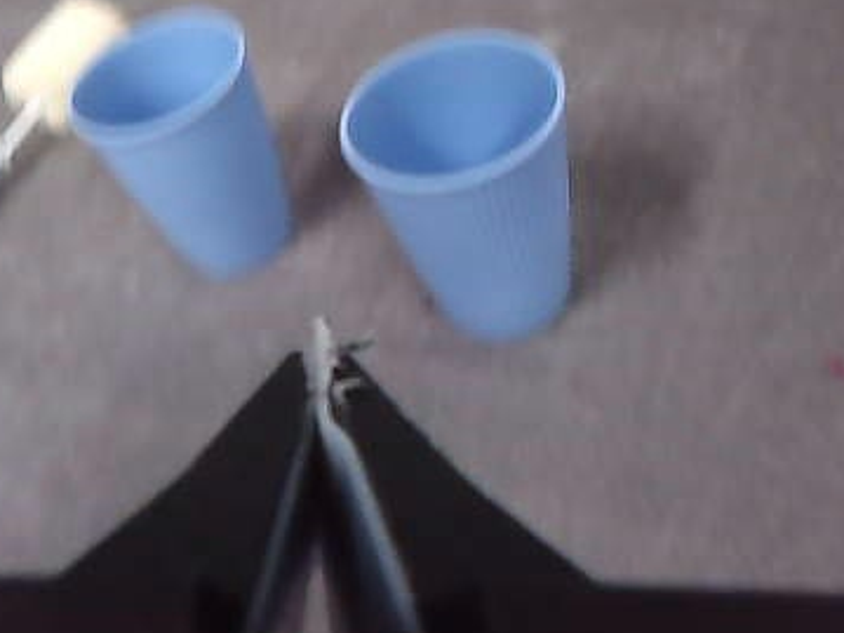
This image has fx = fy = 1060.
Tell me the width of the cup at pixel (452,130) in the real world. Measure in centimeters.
Around 7.1 centimeters, I'd say.
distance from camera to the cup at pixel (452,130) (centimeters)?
I'd say 42.9 centimeters.
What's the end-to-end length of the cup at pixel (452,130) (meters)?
Best guess, 0.119 meters.
